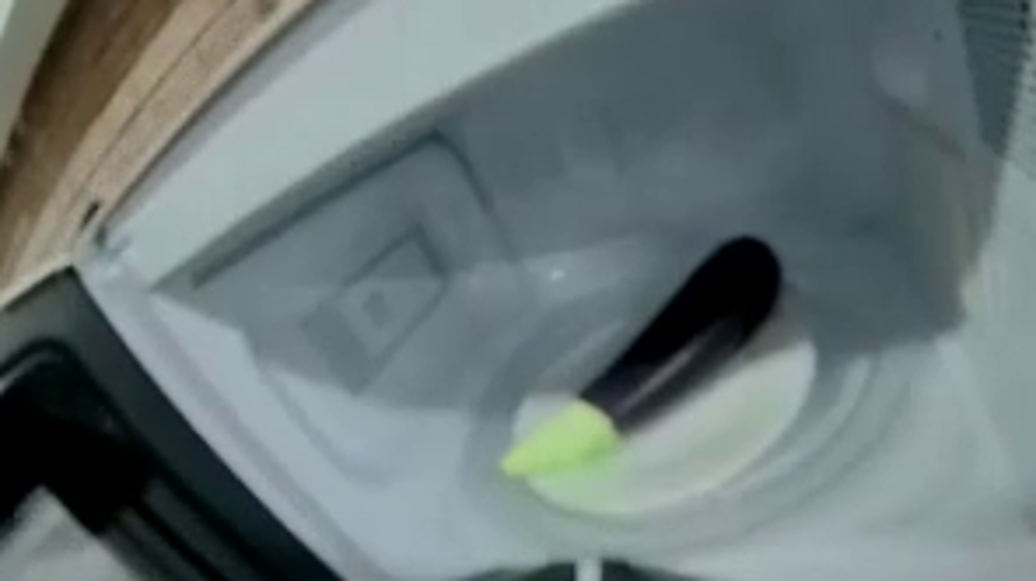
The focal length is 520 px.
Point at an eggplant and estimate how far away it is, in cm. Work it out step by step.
Position in the image: (726, 299)
Edges: (554, 470), (772, 257)
Size in the image = sqrt((772 - 554)**2 + (470 - 257)**2) = 305 px
True size ~ 14.1 cm
Depth = focal length * true size / size in the image = 520 * 14.1 / 305 = 24.0 cm
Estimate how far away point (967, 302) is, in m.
0.176
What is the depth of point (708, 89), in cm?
31.1
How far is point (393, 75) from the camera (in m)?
0.095
